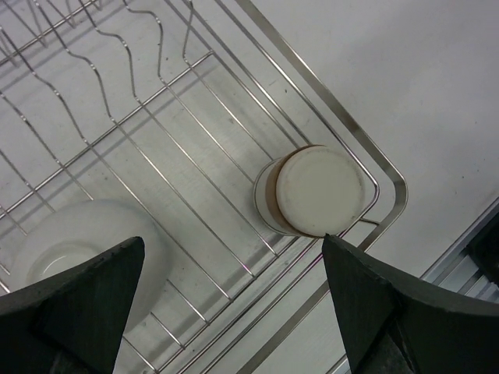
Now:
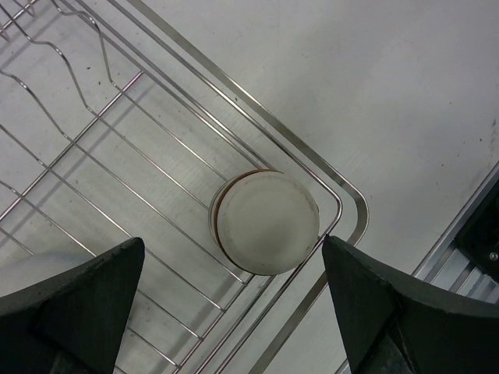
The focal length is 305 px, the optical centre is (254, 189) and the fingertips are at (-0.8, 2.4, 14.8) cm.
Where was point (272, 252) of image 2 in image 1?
[323, 215]
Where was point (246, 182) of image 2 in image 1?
[308, 152]
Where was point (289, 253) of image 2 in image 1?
[337, 219]
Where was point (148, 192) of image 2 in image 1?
[200, 160]
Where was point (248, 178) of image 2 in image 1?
[309, 150]
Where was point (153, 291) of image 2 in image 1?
[194, 250]
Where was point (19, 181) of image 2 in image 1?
[91, 132]
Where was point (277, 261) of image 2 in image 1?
[326, 224]
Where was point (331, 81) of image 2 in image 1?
[373, 87]
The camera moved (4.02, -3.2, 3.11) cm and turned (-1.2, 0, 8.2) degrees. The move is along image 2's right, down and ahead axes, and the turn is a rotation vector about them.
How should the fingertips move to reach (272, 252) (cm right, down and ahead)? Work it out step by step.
In image 1: (323, 215)
Lens distortion: small
With the camera's turn undone = (323, 215) rotated by (1.2, 0, -8.2) degrees = (325, 199)
Disparity in x = 325 - 272 = 53 px
Pixels from centre = 325 - 254 = 71 px
Depth = (focal length × move right - pixels from centre × move ahead) / disparity = (305 × 4.02 - 71 × 3.11) / 53 = (1226.1 - 220.81) / 53 = 1005.29 / 53 = 19.0 cm
Right of the camera = (x - centre x) × depth / focal length = (272 - 254) × 19.0 / 305 = 1.1 cm
Down from the camera = (y - centre y) × depth / focal length = (252 - 189) × 19.0 / 305 = 3.9 cm
Offset = (right, down, depth) - fingertips = (1.1, 3.9, 19.0) - (-0.8, 2.4, 14.8) = (1.9, 1.5, 4.2) cm
Between the fingers? no
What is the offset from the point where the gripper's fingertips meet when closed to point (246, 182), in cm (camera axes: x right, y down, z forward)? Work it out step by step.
In image 1: (308, 152)
Lens distortion: small
With the camera's turn undone = (308, 152) rotated by (1.2, 0, -8.2) degrees = (302, 138)
Disparity in x = 302 - 246 = 56 px
Pixels from centre = 302 - 254 = 48 px
Depth = (focal length × move right - pixels from centre × move ahead) / disparity = (305 × 4.02 - 48 × 3.11) / 56 = (1226.1 - 149.28) / 56 = 1076.82 / 56 = 19.2 cm
Right of the camera = (x - centre x) × depth / focal length = (246 - 254) × 19.2 / 305 = -0.5 cm
Down from the camera = (y - centre y) × depth / focal length = (182 - 189) × 19.2 / 305 = -0.4 cm
Offset = (right, down, depth) - fingertips = (-0.5, -0.4, 19.2) - (-0.8, 2.4, 14.8) = (0.3, -2.8, 4.4) cm
Between the fingers? no
